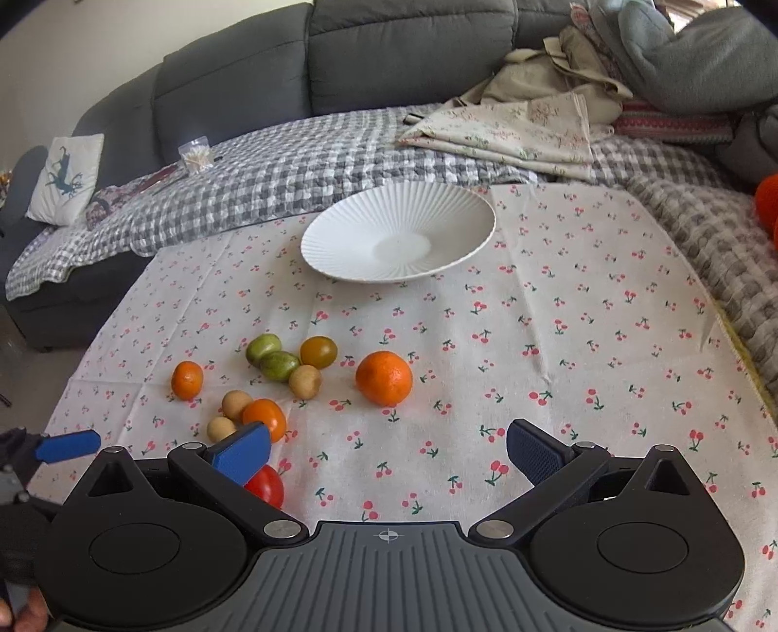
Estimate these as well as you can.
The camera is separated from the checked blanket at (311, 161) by 21 inches.
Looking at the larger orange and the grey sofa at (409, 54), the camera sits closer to the larger orange.
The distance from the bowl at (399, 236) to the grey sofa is 27 inches.
